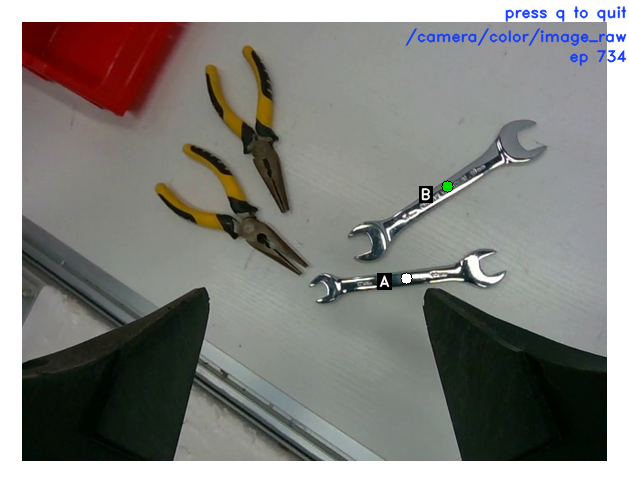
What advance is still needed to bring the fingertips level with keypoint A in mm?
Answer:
86 mm
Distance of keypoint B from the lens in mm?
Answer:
285 mm
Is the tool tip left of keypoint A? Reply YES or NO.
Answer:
YES
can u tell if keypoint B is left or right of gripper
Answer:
right
